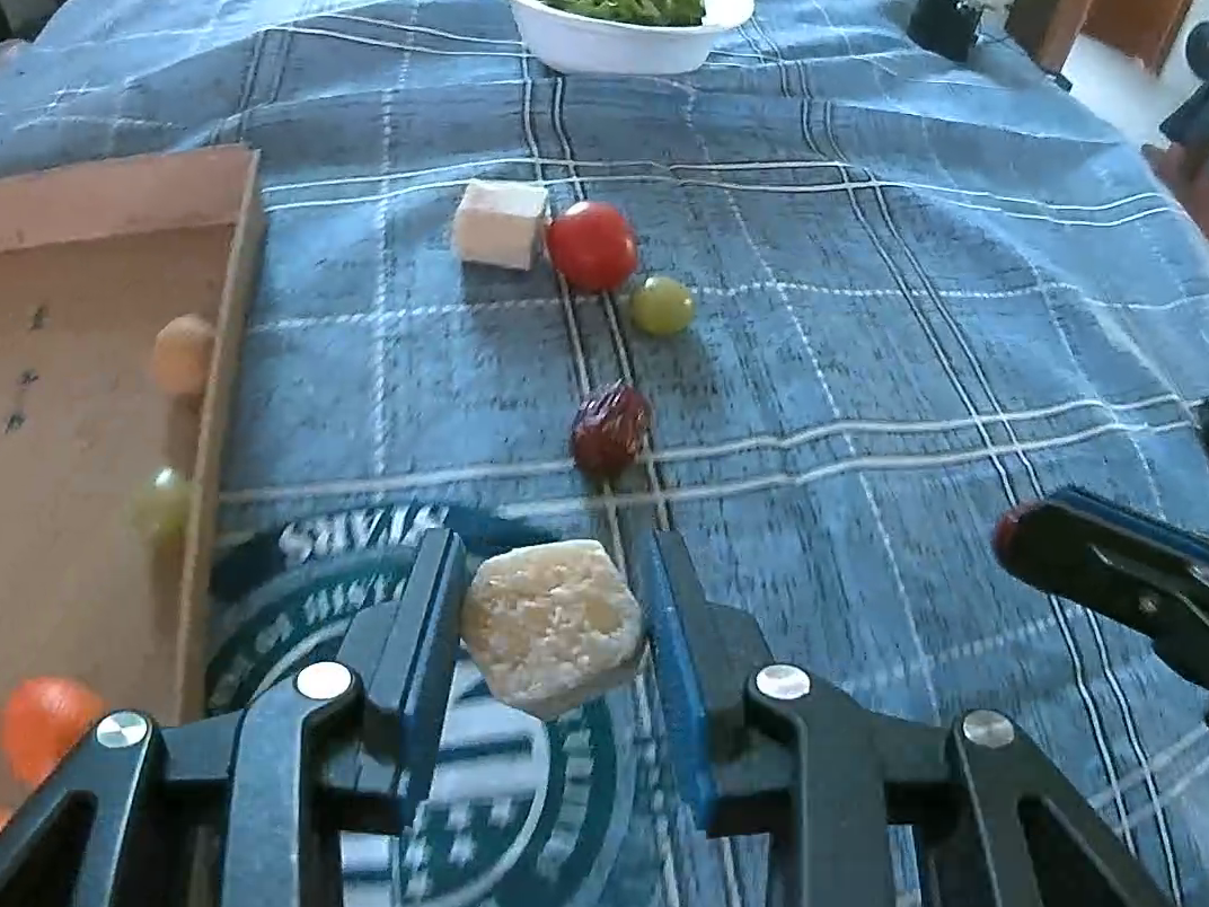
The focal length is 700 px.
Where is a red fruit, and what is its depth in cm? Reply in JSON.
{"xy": [590, 236], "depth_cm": 24.3}
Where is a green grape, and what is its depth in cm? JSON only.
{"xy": [664, 302], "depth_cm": 23.8}
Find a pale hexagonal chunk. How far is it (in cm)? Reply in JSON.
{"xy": [552, 623], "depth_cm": 10.9}
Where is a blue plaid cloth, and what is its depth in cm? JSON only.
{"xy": [959, 307], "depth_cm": 27.2}
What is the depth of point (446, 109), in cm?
31.4
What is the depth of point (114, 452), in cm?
19.3
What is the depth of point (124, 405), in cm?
20.5
